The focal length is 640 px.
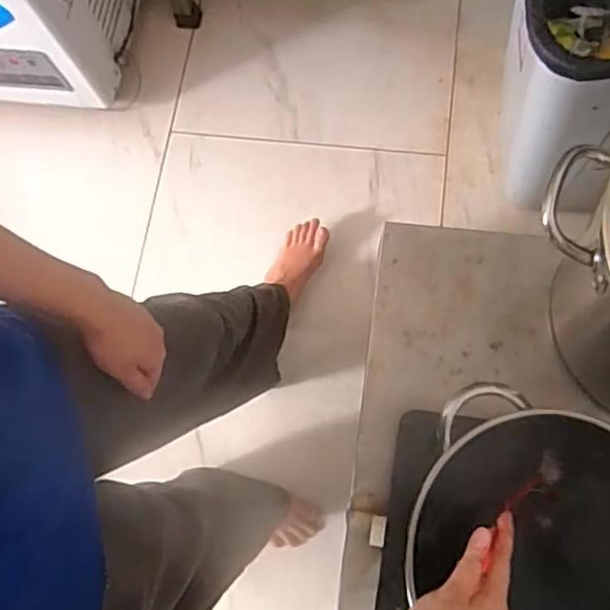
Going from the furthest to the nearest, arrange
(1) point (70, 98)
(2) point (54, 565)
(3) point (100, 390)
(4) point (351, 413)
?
(1) point (70, 98), (4) point (351, 413), (3) point (100, 390), (2) point (54, 565)

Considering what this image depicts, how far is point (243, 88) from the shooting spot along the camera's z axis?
1.39 meters

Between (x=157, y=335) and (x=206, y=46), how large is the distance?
3.313 feet

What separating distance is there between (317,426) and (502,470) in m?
0.52

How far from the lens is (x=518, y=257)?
2.747 feet

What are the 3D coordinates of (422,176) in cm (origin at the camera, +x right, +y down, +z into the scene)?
(24.3, -26.4, 129.1)

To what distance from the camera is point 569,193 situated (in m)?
1.07

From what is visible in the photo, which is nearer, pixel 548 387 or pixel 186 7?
pixel 548 387

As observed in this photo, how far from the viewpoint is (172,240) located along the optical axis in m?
1.27

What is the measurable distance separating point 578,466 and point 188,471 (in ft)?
2.10

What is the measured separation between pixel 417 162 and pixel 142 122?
577 mm

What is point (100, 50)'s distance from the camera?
126.8 cm

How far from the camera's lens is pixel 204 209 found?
1.29 meters

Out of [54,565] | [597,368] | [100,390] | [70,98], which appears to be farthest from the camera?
[70,98]

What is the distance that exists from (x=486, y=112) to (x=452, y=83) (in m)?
0.10

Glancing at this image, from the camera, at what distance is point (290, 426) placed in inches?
47.07

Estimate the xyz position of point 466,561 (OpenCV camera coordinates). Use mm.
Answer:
(120, 190, 473)

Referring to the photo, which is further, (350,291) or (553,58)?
(350,291)

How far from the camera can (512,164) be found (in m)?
1.24

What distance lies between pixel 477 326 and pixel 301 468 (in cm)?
49.7

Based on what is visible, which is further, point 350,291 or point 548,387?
point 350,291

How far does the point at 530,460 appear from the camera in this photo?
2.328 ft

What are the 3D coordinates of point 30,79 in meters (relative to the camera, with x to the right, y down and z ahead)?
(-0.508, -0.424, 1.273)
